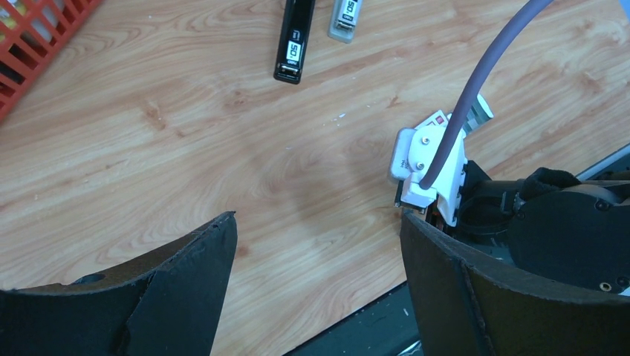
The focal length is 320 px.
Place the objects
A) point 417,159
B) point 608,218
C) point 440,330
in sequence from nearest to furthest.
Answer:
point 440,330 → point 608,218 → point 417,159

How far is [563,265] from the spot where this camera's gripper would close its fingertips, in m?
0.131

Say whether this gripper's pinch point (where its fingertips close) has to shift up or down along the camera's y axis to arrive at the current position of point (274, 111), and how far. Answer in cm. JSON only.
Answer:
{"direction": "up", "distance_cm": 9.8}

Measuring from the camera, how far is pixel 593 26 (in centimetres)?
53.5

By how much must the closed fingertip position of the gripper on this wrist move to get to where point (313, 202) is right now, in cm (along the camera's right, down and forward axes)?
(-0.7, 0.8, 21.7)

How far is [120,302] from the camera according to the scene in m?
0.062

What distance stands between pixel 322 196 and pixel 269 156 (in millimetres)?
76

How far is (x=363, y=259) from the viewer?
1.214ft

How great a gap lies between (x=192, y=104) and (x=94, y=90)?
0.314ft

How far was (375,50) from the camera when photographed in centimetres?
42.0

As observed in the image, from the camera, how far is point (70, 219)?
304mm

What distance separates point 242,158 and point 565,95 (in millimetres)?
500

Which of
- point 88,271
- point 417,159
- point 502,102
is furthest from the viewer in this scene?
point 502,102

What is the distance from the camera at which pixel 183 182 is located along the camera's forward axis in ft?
1.100

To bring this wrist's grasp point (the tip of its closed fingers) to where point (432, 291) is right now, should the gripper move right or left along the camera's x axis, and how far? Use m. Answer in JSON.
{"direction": "right", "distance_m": 0.039}

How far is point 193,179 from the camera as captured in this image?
33.8 centimetres

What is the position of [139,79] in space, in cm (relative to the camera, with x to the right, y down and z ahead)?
(-19.5, -10.9, 34.1)

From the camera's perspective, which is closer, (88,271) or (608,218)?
(608,218)

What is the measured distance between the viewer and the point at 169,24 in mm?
358

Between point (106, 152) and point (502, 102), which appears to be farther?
point (502, 102)

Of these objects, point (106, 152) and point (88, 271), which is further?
point (106, 152)

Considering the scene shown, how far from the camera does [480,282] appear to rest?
0.077 meters

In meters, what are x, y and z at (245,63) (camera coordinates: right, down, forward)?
(-0.088, -0.137, 0.373)

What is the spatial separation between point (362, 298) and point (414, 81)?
0.933 ft

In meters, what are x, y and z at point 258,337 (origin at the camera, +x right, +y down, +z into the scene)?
(-0.064, 0.161, 0.329)

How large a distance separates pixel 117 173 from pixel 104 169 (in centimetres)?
1.3

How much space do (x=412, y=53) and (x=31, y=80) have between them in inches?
16.90
